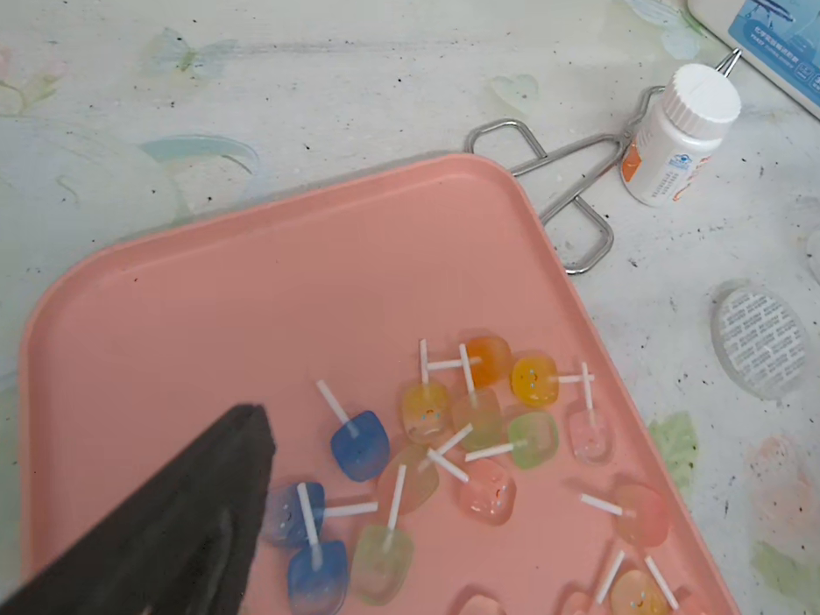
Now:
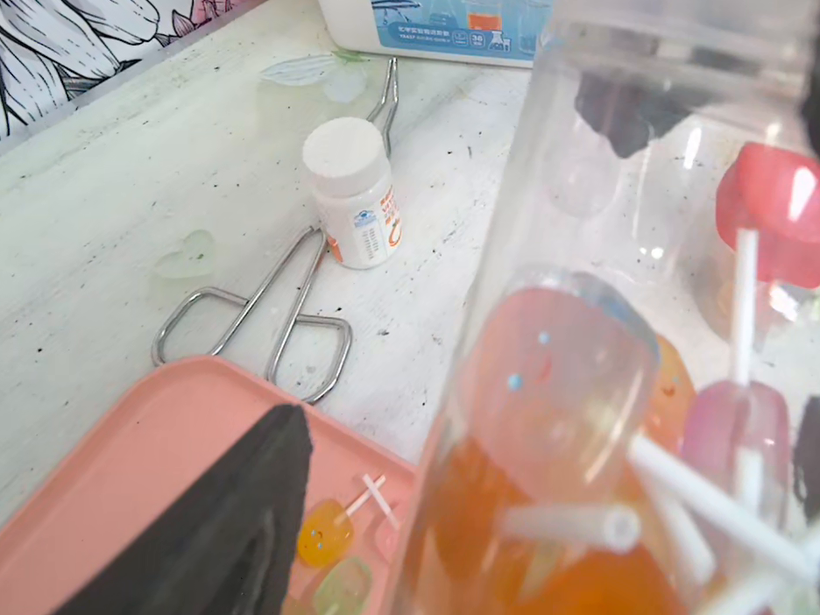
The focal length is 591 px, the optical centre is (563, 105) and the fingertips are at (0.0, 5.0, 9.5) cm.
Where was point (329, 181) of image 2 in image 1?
[685, 112]
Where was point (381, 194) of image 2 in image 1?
[705, 153]
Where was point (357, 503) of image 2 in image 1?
[569, 378]
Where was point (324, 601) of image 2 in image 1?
[516, 431]
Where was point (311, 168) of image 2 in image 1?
[678, 93]
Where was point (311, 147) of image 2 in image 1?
[680, 75]
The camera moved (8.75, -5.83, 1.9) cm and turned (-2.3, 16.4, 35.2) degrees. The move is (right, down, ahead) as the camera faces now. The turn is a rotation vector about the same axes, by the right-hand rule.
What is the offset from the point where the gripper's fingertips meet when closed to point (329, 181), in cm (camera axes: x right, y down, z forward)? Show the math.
In image 1: (685, 112)
Lens distortion: small
Without the rotation = (685, 112) rotated by (2.3, -16.4, -35.2) degrees = (499, 69)
Disparity in x = 499 - 329 = 170 px
Pixels from centre = 499 - 563 = -64 px
Depth = (focal length * move right - pixels from centre * move ahead) / disparity = (591 * 8.75 - (-64) * 1.9) / 170 = (5171.25 - (-121.6)) / 170 = 5292.85 / 170 = 31.1 cm
Right of the camera ≈ -12.3 cm
Down from the camera ≈ 3.8 cm
Offset = (right, down, depth) - fingertips = (-12.3, 3.8, 31.1) - (0.0, 5.0, 9.5) = (-12.3, -1.2, 21.6) cm
If I closed now, would that point be between the fingertips? no
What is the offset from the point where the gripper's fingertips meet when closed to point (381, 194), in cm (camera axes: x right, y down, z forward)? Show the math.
In image 1: (705, 153)
Lens distortion: small
Without the rotation = (705, 153) rotated by (2.3, -16.4, -35.2) degrees = (538, 91)
Disparity in x = 538 - 381 = 157 px
Pixels from centre = 538 - 563 = -25 px
Depth = (focal length * move right - pixels from centre * move ahead) / disparity = (591 * 8.75 - (-25) * 1.9) / 157 = (5171.25 - (-47.5)) / 157 = 5218.75 / 157 = 33.2 cm
Right of the camera ≈ -10.2 cm
Down from the camera ≈ 4.6 cm
Offset = (right, down, depth) - fingertips = (-10.2, 4.6, 33.2) - (0.0, 5.0, 9.5) = (-10.2, -0.4, 23.7) cm
If I closed now, would that point be between the fingertips? no
